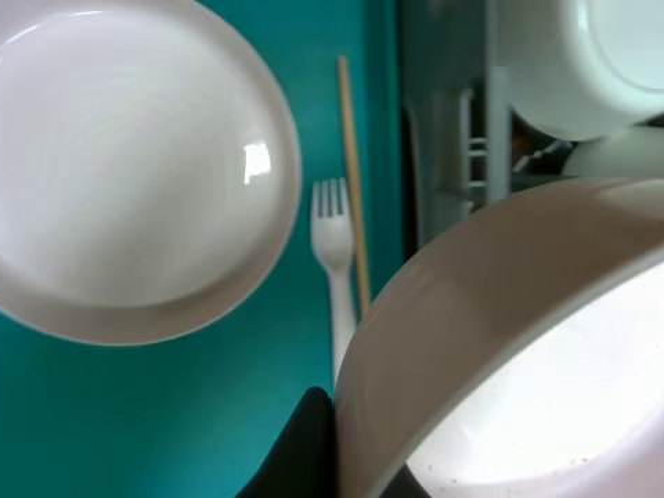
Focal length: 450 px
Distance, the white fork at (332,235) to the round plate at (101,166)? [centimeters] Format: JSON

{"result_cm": 13.4}

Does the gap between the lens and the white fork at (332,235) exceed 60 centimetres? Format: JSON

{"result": false}

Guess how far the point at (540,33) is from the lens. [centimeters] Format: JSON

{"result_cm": 19.8}

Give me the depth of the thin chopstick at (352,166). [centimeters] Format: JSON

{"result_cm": 27.0}

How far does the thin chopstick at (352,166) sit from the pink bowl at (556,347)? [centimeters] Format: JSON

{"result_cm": 18.3}

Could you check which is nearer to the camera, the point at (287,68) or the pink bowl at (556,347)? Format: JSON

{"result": "pink bowl at (556,347)"}

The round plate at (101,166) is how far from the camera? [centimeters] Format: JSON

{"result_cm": 24.4}

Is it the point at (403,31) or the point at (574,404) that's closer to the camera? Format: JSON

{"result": "point at (574,404)"}

